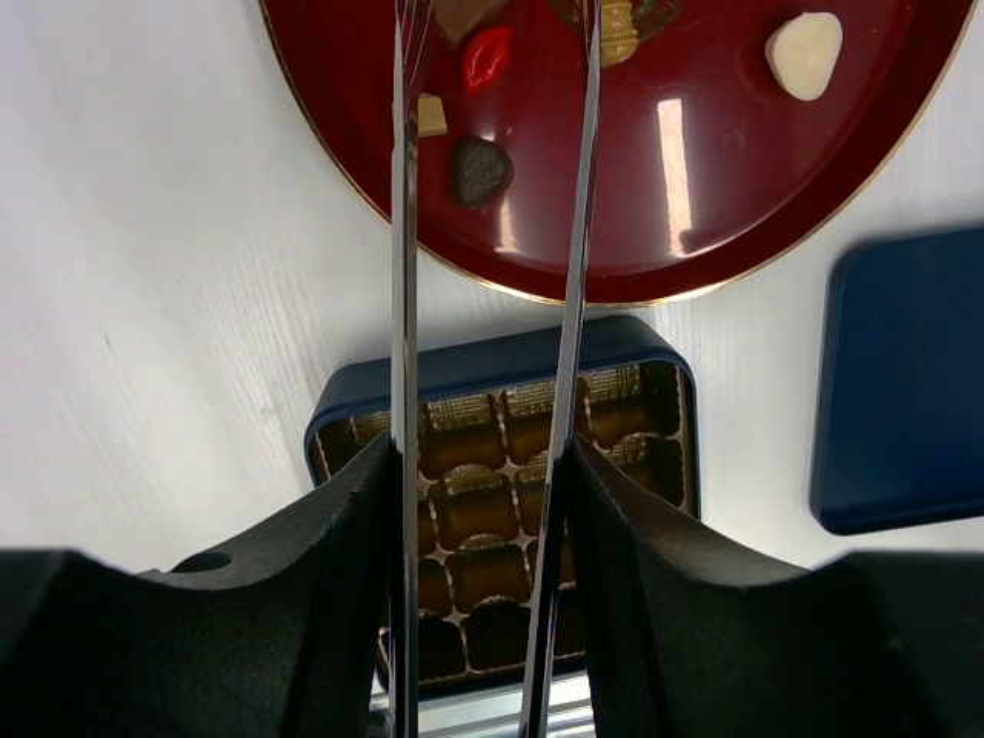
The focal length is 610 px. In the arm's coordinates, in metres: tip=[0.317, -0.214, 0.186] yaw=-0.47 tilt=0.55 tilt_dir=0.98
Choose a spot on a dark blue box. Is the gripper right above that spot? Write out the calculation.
Dark blue box: pixel (462, 362)
Where the gripper would land: (457, 297)
Gap right in the picture ≈ 0.001 m
Gap up in the picture ≈ -0.026 m
Picture right, in the arm's axes = (cos(yaw), sin(yaw)) = (cos(-0.47), sin(-0.47)) = (0.892, -0.453)
Picture up, in the arm's axes = (-sin(yaw), cos(yaw)) = (0.453, 0.892)
Move = gap right * picture right + gap up * picture up = 0.001 * (0.892, -0.453) + (-0.026) * (0.453, 0.892) = (-0.011, -0.024) m
Target = tip + move = (0.317, -0.214) + (-0.011, -0.024) = (0.306, -0.238) m
Distance to move = sqrt((-0.011)^2 + (-0.024)^2) = 0.026 m
Lined up (within 0.02 m)? 0.026 >= 0.02, so no
